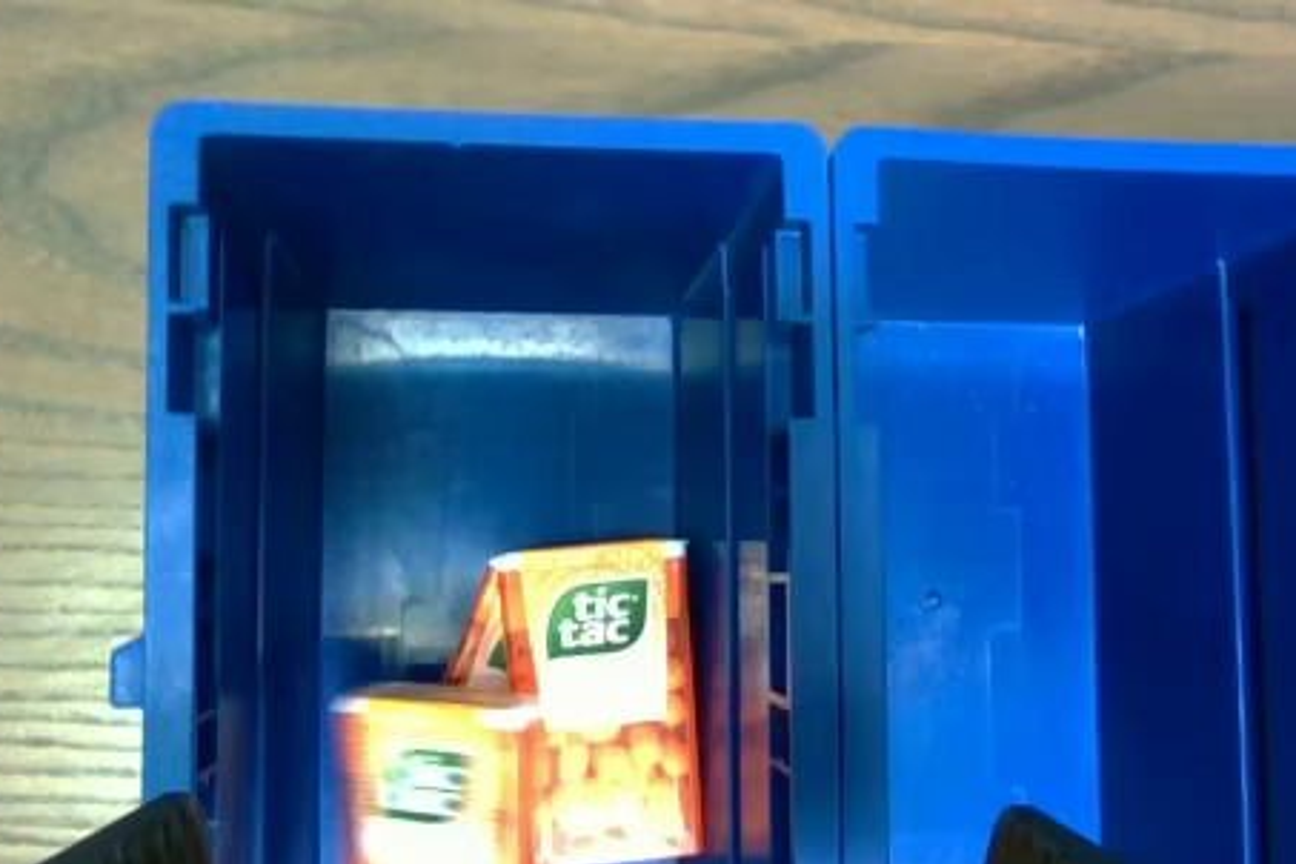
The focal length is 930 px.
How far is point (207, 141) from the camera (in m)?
0.133
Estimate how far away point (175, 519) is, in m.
0.126
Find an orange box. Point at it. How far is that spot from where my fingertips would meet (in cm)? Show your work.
Where the fingertips would meet: at (580, 861), depth ≈ 9.6 cm
Orange box: at (442, 745), depth ≈ 17.1 cm
Forward = object depth − fingertip depth = 17.1 − 9.6 = 7.5 cm
Right of the fingertips ≈ -2.5 cm
Down from the fingertips ≈ 0.6 cm
Distance = √(forward² + right² + down²) = √(7.5² + (-2.5)² + 0.6²) = 7.9 cm
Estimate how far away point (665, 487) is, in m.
0.212
